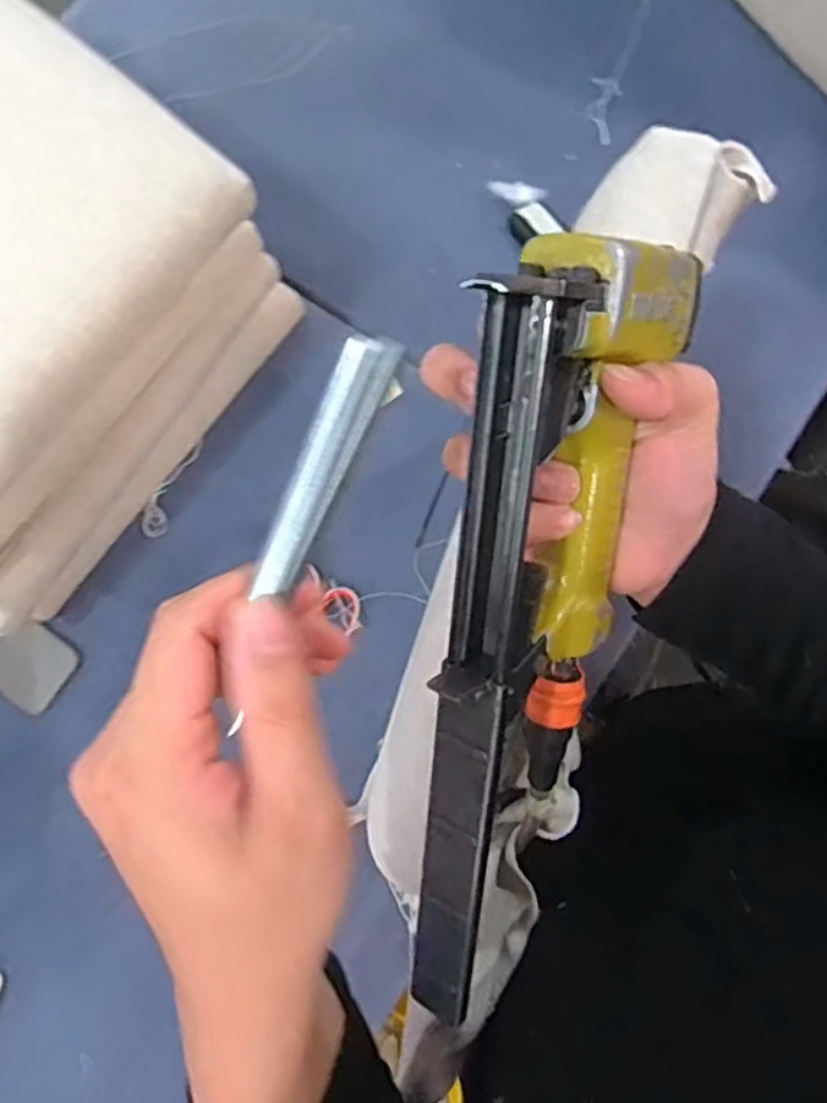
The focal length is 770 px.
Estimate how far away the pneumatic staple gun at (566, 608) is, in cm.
30.3
